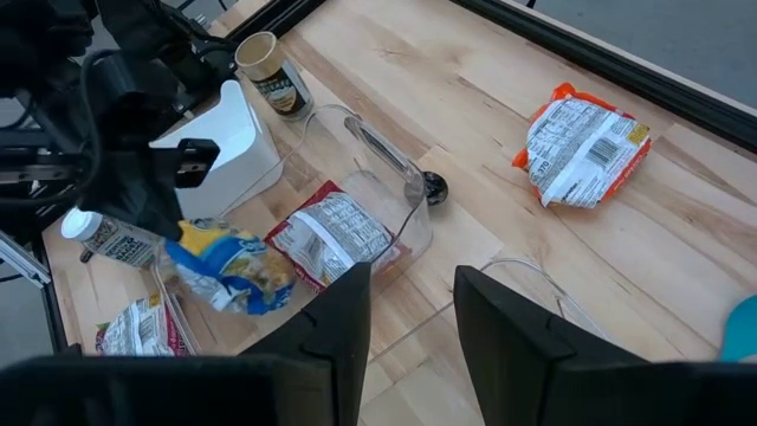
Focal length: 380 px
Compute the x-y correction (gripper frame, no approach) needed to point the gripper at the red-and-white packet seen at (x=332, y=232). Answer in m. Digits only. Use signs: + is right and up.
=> [-0.059, -0.101]
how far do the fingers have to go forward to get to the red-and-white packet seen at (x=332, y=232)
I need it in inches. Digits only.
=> 10.7
